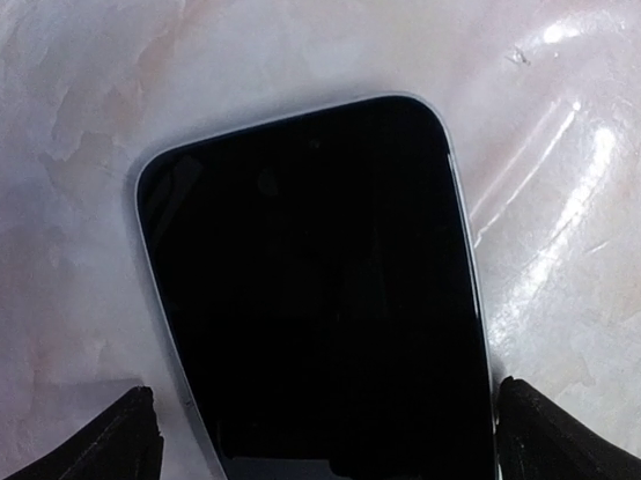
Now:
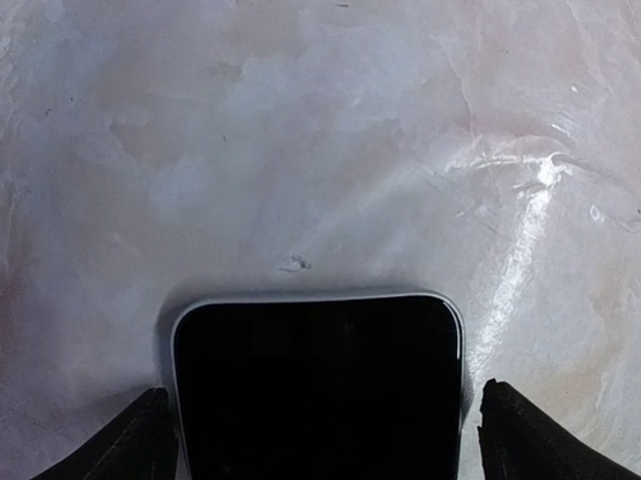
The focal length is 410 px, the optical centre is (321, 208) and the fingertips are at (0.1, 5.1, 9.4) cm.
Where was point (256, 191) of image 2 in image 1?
out of view
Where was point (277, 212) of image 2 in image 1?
[506, 9]
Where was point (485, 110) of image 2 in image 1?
out of view
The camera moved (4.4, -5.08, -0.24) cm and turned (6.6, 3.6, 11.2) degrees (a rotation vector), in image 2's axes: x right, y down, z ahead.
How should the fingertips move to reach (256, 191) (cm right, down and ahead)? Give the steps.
Same point in image 1: out of view, so can't triangulate
Depth by eye ≈ 10.3 cm
Right of the camera = (x − centre x) × depth ÷ focal length = (256 − 321) × 10.3 ÷ 410 = -1.6 cm
Down from the camera = (y − centre y) × depth ÷ focal length = (191 − 208) × 10.3 ÷ 410 = -0.4 cm
Offset = (right, down, depth) − fingertips = (-1.6, -0.4, 10.3) − (0.1, 5.1, 9.4) = (-1.7, -5.5, 0.9) cm
Would closing now pinch that exact spot? no
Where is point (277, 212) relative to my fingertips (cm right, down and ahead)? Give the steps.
Same point in image 1: (506, 9)
Lens distortion: too large to triangulate
Depth by eye ≈ 10.3 cm
Right of the camera = (x − centre x) × depth ÷ focal length = (277 − 321) × 10.3 ÷ 410 = -1.1 cm
Down from the camera = (y − centre y) × depth ÷ focal length = (212 − 208) × 10.3 ÷ 410 = 0.1 cm
Offset = (right, down, depth) − fingertips = (-1.1, 0.1, 10.3) − (0.1, 5.1, 9.4) = (-1.2, -5.0, 0.9) cm
Would closing now pinch that exact spot? no
